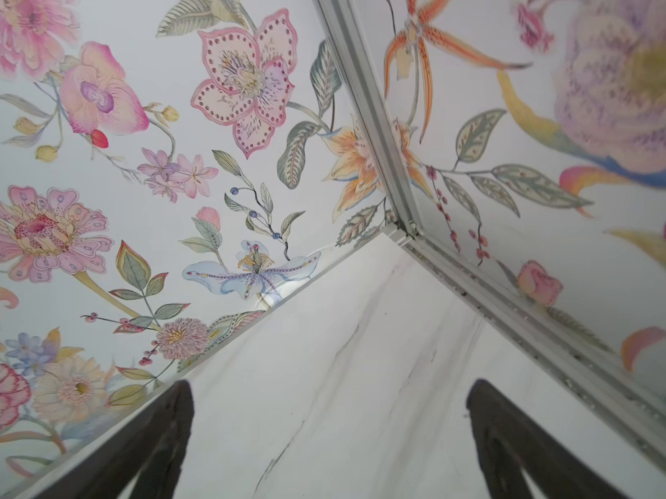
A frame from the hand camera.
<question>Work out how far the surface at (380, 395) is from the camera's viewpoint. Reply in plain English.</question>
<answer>32.1 centimetres or so.</answer>
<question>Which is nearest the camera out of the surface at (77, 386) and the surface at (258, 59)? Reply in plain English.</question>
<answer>The surface at (258, 59).</answer>
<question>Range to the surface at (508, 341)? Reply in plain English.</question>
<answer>29.9 centimetres or so.</answer>
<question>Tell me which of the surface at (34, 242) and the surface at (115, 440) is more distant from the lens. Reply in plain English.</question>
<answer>The more distant is the surface at (34, 242).</answer>
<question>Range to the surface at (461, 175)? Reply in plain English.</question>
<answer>Roughly 34.0 centimetres.</answer>
